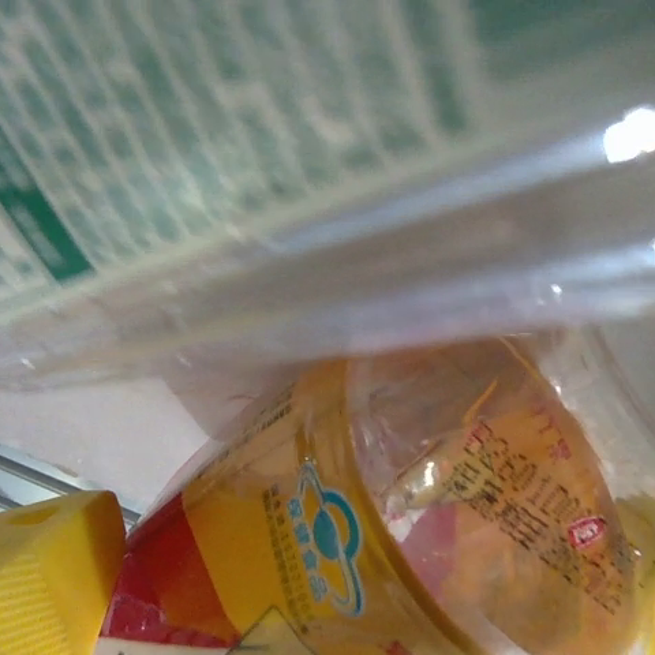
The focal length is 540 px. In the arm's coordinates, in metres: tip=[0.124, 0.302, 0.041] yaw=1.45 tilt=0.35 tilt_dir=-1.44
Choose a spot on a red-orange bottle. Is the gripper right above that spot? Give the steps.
Red-orange bottle: pixel (405, 517)
Spot straight below the gripper: (368, 519)
Gap right in the picture ~ 0.009 m
Gap up in the picture ~ 0.015 m
Picture right, in the arm's axes = (cos(yaw), sin(yaw)) = (cos(1.45), sin(1.45)) = (0.121, 0.993)
Picture up, in the arm's axes = (-sin(yaw), cos(yaw)) = (-0.993, 0.121)
Move = gap right * picture right + gap up * picture up = 0.009 * (0.121, 0.993) + 0.015 * (-0.993, 0.121) = (-0.014, 0.011) m
New position = tip + move = (0.124, 0.302) + (-0.014, 0.011) = (0.110, 0.313) m
Distance to move = sqrt((-0.014)**2 + 0.011**2) = 0.018 m
Lined up (within 0.02 m)? 0.018 < 0.02, so yes
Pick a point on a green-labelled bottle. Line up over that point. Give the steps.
Green-labelled bottle: pixel (266, 149)
Spot straight below the gripper: (368, 519)
Gap right in the picture ~ -0.027 m
Gap up in the picture ~ 0.055 m
Picture right, in the arm's axes = (cos(yaw), sin(yaw)) = (cos(1.45), sin(1.45)) = (0.121, 0.993)
Picture up, in the arm's axes = (-sin(yaw), cos(yaw)) = (-0.993, 0.121)
Move = gap right * picture right + gap up * picture up = -0.027 * (0.121, 0.993) + 0.055 * (-0.993, 0.121) = (-0.058, -0.020) m
New position = tip + move = (0.124, 0.302) + (-0.058, -0.020) = (0.066, 0.282) m
Distance to move = sqrt((-0.058)**2 + (-0.020)**2) = 0.061 m
Lined up to begin with (within 0.02 m)? 0.061 >= 0.02, so no
